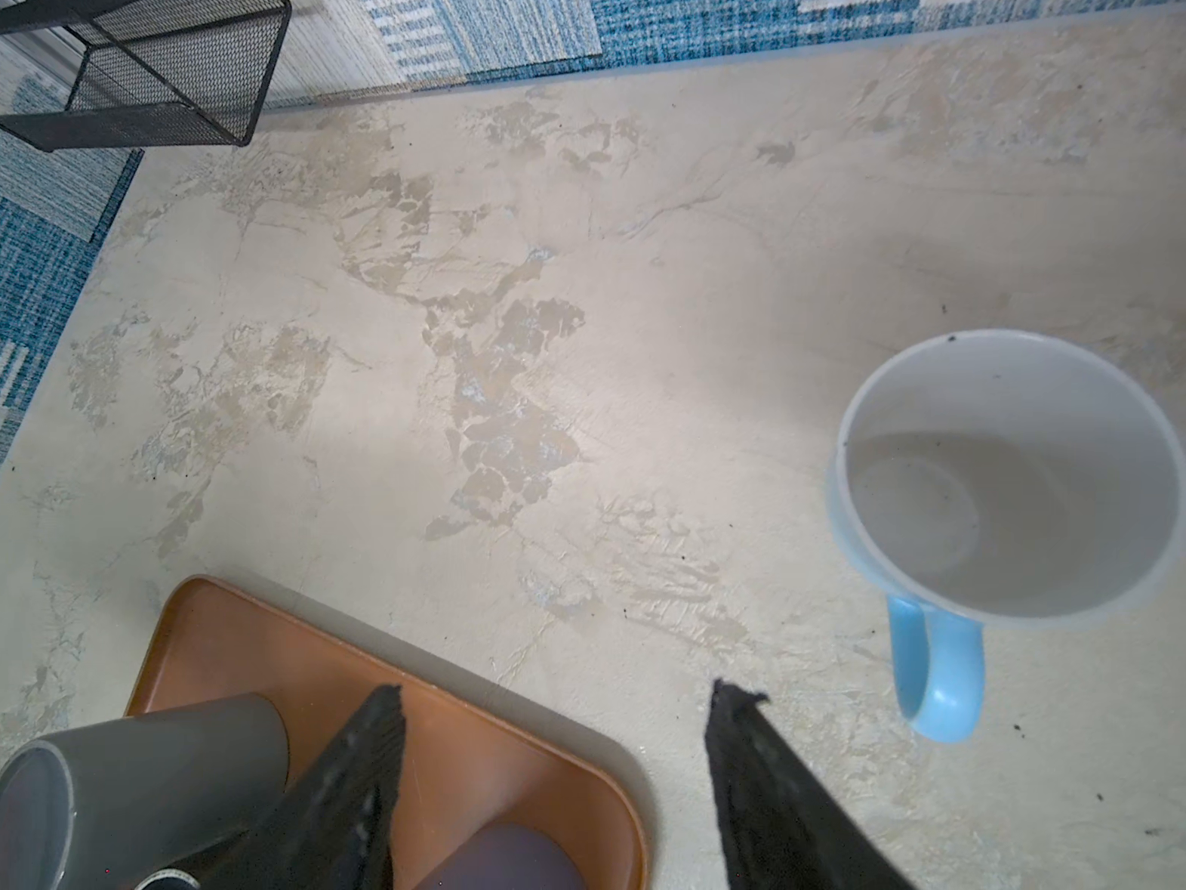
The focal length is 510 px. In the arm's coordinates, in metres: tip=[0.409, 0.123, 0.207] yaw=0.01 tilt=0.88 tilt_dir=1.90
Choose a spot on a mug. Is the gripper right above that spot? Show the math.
Mug: pixel (1064, 545)
Going straight down, the gripper lands at: (685, 663)
Gap right in the image ≈ 0.138 m
Gap up in the image ≈ 0.039 m
Image right, in the arm's axes = (cos(yaw), sin(yaw)) = (cos(0.01), sin(0.01)) = (1.000, 0.010)
Image up, in the arm's axes = (-sin(yaw), cos(yaw)) = (-0.010, 1.000)
Move = gap right * image right + gap up * image up = 0.138 * (1.000, 0.010) + 0.039 * (-0.010, 1.000) = (0.138, 0.040) m
Target = tip + move = (0.409, 0.123) + (0.138, 0.040) = (0.547, 0.163) m
Distance to move = sqrt(0.138^2 + 0.040^2) = 0.144 m
Lined up (within 0.02 m)? 0.144 >= 0.02, so no
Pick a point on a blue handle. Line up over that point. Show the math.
Blue handle: pixel (938, 658)
Going straight down, the gripper lands at: (685, 663)
Gap right in the image ≈ 0.087 m
Gap up in the image ≈ 0.006 m
Image right, in the arm's axes = (cos(yaw), sin(yaw)) = (cos(0.01), sin(0.01)) = (1.000, 0.010)
Image up, in the arm's axes = (-sin(yaw), cos(yaw)) = (-0.010, 1.000)
Move = gap right * image right + gap up * image up = 0.087 * (1.000, 0.010) + 0.006 * (-0.010, 1.000) = (0.087, 0.007) m
Target = tip + move = (0.409, 0.123) + (0.087, 0.007) = (0.496, 0.130) m
Distance to move = sqrt(0.087^2 + 0.007^2) = 0.087 m
Lined up already (within 0.02 m)? 0.087 >= 0.02, so no
